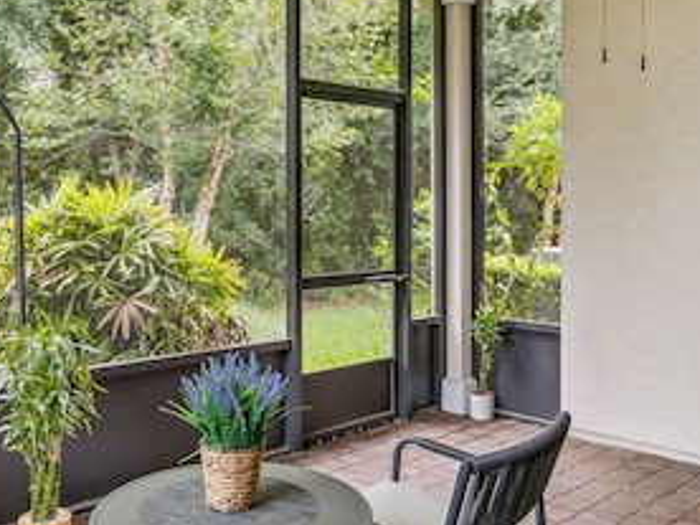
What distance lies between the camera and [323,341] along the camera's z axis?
5.09 meters

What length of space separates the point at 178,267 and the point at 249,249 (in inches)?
19.4

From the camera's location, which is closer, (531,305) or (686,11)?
(686,11)

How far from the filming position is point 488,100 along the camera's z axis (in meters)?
5.75

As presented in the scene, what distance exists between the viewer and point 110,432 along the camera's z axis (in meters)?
3.92

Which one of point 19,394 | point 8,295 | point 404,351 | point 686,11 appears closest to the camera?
point 19,394

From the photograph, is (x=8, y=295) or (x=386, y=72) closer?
(x=8, y=295)

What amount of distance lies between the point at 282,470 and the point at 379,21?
3698 mm

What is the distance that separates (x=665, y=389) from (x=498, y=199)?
5.49ft

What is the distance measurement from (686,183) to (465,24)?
1899 mm

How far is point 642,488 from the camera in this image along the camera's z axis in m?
4.34

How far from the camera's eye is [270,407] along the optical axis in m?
2.06

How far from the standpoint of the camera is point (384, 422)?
5.46m

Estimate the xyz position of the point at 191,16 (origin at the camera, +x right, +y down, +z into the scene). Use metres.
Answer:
(-0.91, -1.41, 4.51)

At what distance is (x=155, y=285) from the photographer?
424cm

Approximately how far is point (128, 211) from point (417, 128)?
7.34 feet

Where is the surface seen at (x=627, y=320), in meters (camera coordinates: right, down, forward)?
(1.63, 0.34, 4.96)

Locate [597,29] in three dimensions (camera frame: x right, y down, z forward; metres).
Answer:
(1.49, -1.43, 4.98)

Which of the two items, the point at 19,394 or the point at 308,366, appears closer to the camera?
the point at 19,394

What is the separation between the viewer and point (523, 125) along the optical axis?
18.4 ft

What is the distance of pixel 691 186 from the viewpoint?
4648 millimetres

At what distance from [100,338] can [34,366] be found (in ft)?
3.50

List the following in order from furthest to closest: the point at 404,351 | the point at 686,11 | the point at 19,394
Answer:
the point at 404,351, the point at 686,11, the point at 19,394
